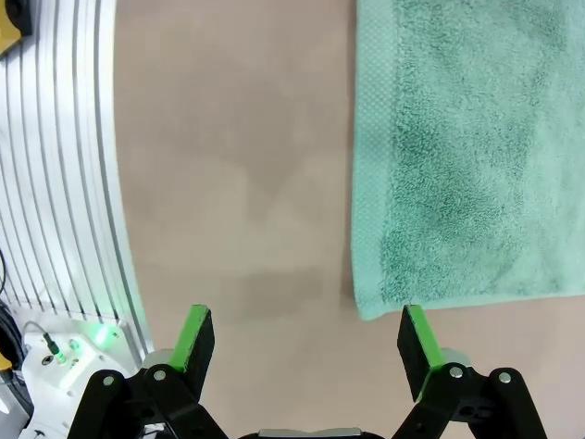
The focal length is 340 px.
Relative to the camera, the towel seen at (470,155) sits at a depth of 159 millimeters.
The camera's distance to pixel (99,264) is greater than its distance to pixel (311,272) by 169 millimeters.
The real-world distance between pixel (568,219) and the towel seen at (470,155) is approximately 94 millimeters.
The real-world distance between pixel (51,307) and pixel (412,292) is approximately 482 millimeters.
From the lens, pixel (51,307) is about 393 millimeters away.
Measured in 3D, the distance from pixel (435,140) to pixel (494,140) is 37 millimeters.
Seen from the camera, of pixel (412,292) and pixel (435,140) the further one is pixel (412,292).
